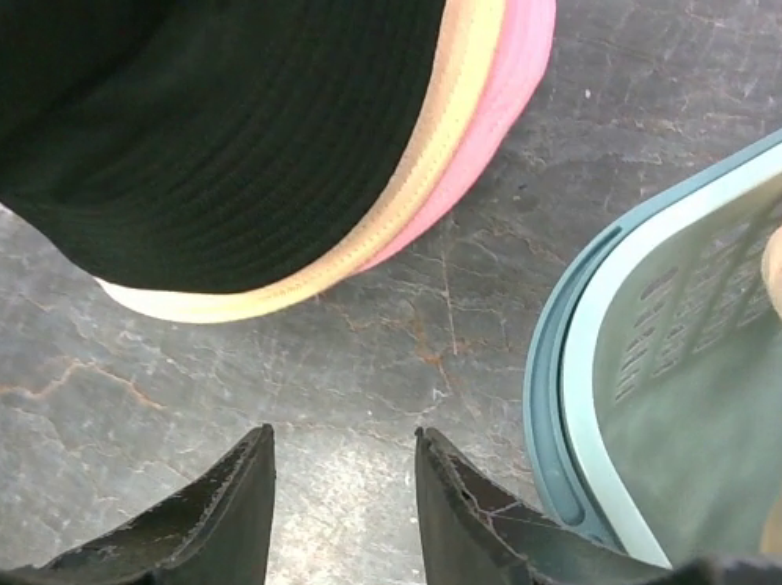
1. Moving the pink brim near <528, 32> the greatest distance sideways to touch a side border, which border, right or left, would it touch?
Left
2. If the black hat near <200, 148> is pushed straight away from the pink brim near <528, 32>, which way does the black hat near <200, 148> slide in the image, right or left?
Left
3. Seen from the camera, would moving leftward make the gripper's sideways miss of the black hat near <200, 148> worse?
No
